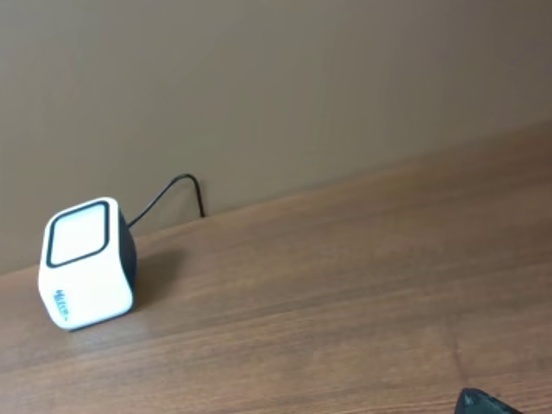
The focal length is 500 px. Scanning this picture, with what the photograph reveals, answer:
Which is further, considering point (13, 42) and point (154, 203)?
point (154, 203)

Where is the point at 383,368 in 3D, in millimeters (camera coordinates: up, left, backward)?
(-108, -70, -343)

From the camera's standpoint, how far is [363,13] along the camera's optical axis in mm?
548

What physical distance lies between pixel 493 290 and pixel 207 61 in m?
0.37

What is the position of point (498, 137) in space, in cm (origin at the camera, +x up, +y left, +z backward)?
(7.8, -24.9, -61.0)

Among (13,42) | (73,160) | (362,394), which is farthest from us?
(73,160)

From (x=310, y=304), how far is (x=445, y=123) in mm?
302

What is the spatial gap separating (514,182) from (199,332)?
328 millimetres

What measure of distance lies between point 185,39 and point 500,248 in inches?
14.66

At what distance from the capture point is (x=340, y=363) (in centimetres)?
35.5

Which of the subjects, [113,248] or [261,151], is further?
[261,151]

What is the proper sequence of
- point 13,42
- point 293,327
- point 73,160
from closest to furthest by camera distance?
1. point 293,327
2. point 13,42
3. point 73,160

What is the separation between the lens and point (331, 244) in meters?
0.50

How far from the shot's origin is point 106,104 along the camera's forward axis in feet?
1.89

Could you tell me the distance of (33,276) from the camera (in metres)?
0.63

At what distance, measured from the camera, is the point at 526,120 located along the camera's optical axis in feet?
2.00

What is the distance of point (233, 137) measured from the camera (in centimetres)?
60.2

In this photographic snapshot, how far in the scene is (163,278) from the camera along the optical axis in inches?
20.94

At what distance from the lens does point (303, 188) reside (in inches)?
25.00

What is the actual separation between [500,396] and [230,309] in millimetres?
225

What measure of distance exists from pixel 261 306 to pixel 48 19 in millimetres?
387

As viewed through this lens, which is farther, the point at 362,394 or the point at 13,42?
the point at 13,42

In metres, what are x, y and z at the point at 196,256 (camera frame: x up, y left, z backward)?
(-0.056, 0.090, -0.555)
